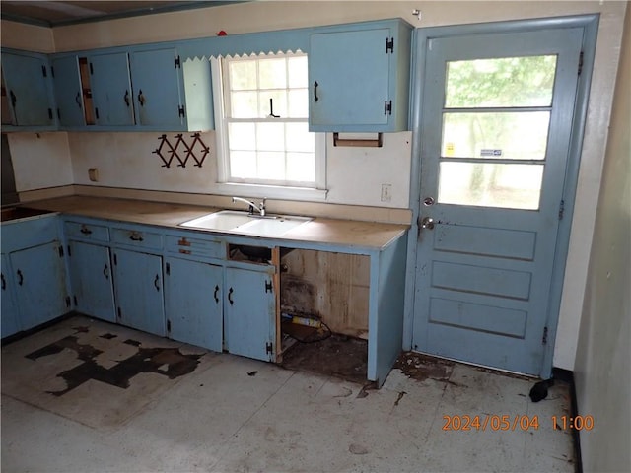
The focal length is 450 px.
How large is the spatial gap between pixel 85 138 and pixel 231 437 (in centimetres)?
322

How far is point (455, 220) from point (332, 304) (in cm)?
112

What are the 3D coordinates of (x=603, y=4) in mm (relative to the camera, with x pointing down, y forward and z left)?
(-1186, 2311, -1473)

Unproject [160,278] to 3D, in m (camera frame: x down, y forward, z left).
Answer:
(0.30, 3.27, 1.12)

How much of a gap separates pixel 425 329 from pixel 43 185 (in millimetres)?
3632

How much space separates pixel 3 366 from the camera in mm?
3074

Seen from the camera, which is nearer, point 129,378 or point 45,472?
point 45,472

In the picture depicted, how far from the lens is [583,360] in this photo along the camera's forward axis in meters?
2.41

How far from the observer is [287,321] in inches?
140

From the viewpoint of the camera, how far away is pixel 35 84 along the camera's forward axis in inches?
149

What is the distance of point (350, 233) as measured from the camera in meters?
2.85

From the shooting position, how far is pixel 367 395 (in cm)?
272

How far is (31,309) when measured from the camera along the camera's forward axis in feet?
11.5

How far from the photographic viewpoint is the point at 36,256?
3.52 metres

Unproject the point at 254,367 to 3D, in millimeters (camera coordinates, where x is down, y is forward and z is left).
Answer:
(876, 3031, 406)

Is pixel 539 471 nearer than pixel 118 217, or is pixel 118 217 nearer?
pixel 539 471

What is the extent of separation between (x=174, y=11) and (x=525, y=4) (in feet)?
8.24

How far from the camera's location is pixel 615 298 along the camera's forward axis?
1775 mm

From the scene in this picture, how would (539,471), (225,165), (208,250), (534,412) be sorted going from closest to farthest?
(539,471) → (534,412) → (208,250) → (225,165)

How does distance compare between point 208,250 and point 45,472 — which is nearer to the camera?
point 45,472

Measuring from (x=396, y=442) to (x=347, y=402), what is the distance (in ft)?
1.37

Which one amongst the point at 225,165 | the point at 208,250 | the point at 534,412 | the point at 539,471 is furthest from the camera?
the point at 225,165

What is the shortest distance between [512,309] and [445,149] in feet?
3.60
